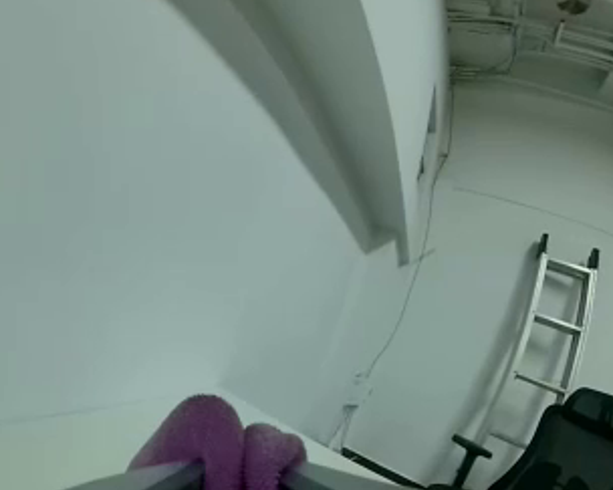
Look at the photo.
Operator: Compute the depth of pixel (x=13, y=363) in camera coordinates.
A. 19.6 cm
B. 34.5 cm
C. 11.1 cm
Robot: A
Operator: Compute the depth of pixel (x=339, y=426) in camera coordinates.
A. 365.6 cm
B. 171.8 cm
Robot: B
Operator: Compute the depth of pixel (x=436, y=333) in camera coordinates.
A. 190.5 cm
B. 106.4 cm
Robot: A
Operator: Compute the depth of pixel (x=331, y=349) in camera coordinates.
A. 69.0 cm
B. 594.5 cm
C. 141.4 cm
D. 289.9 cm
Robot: C
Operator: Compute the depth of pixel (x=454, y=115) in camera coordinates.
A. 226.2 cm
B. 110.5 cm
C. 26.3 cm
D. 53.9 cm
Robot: A
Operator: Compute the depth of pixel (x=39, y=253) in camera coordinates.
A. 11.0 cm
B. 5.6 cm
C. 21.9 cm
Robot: C
